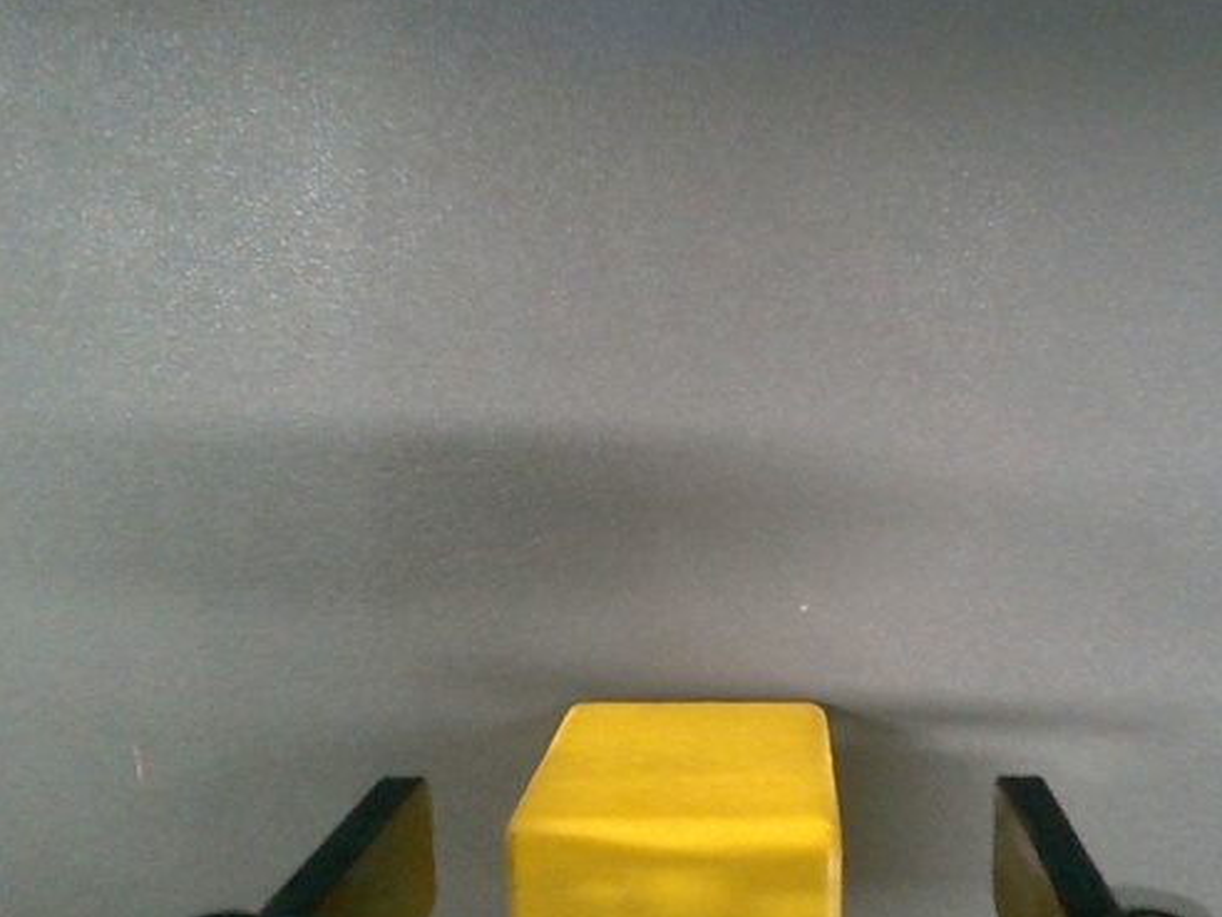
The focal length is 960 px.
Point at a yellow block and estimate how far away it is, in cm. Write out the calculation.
Location: (676, 826)
Edge pixels: (510, 883), (838, 883)
Size in pixels = 838 - 510 = 328 px
True size ≈ 4.7 cm
Depth = focal length * true size / size in pixels = 960 * 4.7 / 328 = 13.8 cm
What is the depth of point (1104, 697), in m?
0.186
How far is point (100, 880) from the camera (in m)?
0.191
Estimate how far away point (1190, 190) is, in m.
0.173
